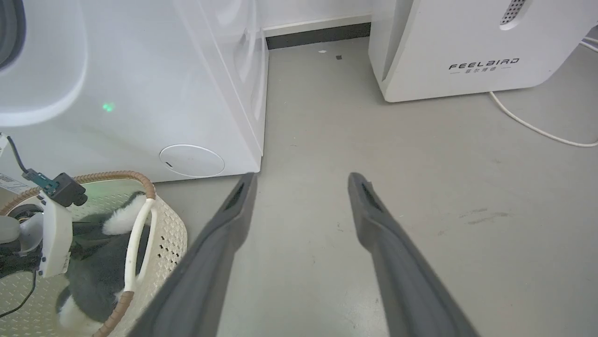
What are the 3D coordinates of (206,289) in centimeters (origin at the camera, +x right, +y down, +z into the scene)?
(-2.5, 3.4, 6.2)

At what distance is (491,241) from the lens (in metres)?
0.38

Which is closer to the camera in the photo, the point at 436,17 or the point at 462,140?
the point at 436,17

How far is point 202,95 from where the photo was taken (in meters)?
0.30

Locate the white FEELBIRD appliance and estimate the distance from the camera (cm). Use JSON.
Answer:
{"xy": [467, 47], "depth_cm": 43.7}

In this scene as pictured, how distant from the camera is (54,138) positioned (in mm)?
354

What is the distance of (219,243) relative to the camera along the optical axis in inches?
2.95

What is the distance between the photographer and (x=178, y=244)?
38.0 centimetres

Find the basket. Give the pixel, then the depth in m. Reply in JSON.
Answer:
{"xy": [140, 224], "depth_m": 0.278}

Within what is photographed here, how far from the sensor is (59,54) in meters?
0.26

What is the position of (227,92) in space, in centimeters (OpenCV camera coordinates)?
(-9.9, -10.4, 32.4)

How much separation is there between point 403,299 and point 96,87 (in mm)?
384

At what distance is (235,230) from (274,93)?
629 mm

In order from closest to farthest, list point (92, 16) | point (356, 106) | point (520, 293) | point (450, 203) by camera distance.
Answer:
point (92, 16) → point (520, 293) → point (450, 203) → point (356, 106)

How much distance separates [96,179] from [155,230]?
6.01 inches

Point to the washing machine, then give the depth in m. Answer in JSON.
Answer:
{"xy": [140, 93], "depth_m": 0.295}

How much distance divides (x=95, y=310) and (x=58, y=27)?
35.5cm

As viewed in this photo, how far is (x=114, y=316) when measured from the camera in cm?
23.8

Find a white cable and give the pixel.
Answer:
(537, 129)

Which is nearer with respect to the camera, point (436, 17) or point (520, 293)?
point (520, 293)

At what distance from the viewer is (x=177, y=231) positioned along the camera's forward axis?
1.262 feet
